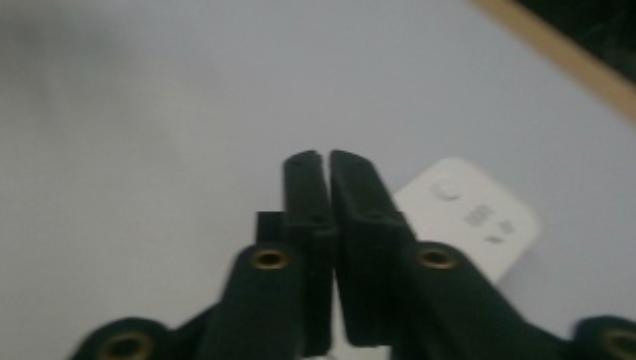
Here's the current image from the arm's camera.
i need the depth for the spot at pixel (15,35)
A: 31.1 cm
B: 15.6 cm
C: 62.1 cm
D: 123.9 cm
A
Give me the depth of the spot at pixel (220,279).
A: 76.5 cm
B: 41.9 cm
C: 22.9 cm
C
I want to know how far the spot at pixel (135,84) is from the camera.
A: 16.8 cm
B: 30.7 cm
B
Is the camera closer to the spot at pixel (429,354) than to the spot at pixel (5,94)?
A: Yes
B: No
A
